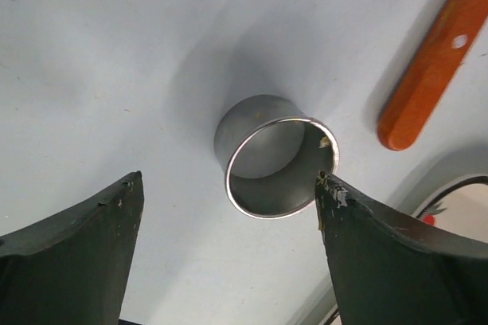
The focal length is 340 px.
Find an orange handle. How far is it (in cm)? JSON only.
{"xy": [442, 57], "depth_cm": 19.0}
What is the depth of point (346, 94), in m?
0.20
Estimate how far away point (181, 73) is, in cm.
16.9
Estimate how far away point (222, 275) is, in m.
0.24
